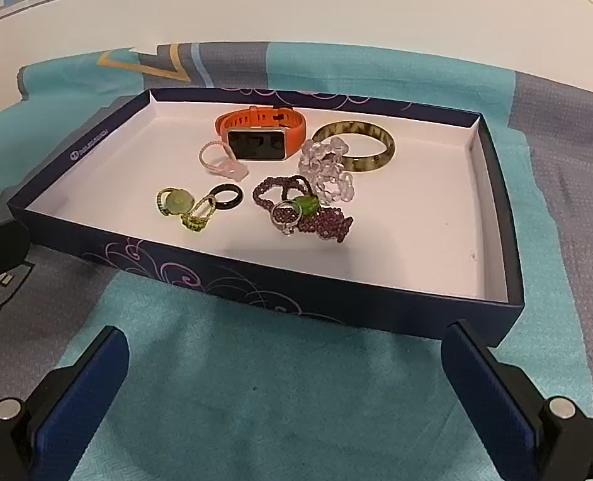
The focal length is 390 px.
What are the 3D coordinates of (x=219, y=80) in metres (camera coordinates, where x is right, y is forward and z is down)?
(-0.086, 0.399, -0.179)

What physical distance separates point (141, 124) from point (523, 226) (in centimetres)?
32.4

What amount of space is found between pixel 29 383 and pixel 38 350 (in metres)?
0.020

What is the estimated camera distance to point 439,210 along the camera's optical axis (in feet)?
0.747

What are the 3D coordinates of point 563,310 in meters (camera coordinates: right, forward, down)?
(0.141, 0.166, 0.039)

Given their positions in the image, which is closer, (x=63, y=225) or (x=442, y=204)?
(x=63, y=225)

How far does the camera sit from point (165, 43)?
40.3cm

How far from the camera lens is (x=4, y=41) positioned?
45.8cm

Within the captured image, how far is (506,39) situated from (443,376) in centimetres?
32.4

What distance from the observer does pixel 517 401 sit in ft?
0.227

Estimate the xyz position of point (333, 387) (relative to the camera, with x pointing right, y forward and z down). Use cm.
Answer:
(1.6, 15.2, 6.1)

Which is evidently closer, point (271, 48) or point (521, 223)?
point (521, 223)

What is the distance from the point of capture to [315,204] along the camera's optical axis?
22.1 centimetres

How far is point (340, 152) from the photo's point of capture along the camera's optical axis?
23.9 centimetres

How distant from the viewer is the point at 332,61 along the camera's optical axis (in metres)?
0.354

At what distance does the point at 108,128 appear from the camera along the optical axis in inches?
11.36

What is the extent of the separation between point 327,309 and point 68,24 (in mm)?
534

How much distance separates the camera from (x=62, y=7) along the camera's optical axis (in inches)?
15.63

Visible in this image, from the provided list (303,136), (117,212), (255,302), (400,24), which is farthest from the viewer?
(400,24)

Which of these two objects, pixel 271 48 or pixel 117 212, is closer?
pixel 117 212

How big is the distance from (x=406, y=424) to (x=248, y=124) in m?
0.250

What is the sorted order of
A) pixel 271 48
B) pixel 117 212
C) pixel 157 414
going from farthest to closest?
pixel 271 48
pixel 117 212
pixel 157 414
